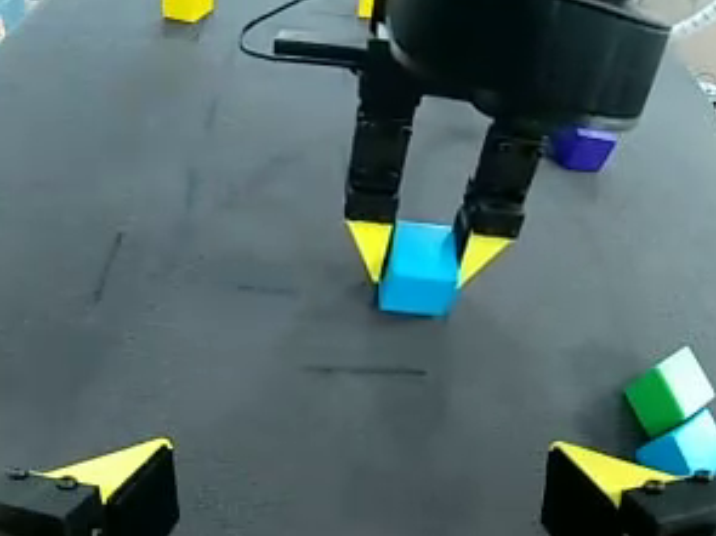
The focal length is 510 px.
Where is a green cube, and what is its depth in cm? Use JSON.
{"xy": [671, 391], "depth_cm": 20.1}
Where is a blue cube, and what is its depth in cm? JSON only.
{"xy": [418, 287], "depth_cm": 22.3}
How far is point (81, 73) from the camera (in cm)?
31.2
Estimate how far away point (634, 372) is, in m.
0.237
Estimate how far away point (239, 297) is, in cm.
23.1
